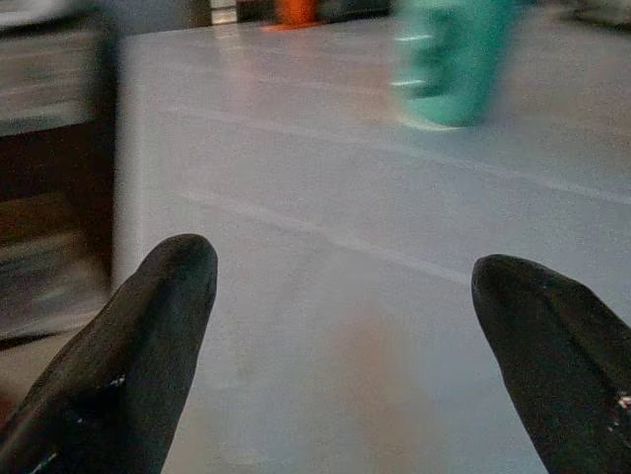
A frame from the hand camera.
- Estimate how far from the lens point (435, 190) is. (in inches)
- Somewhere near 9.2 in.
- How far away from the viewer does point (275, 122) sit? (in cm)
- That's 32.7 cm.
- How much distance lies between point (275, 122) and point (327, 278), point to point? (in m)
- It comes to 0.190 m.
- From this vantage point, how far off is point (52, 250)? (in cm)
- The camera is 93.6 cm from point (52, 250).
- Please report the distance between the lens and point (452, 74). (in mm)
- 261 mm from the camera.
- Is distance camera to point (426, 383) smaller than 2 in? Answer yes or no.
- no
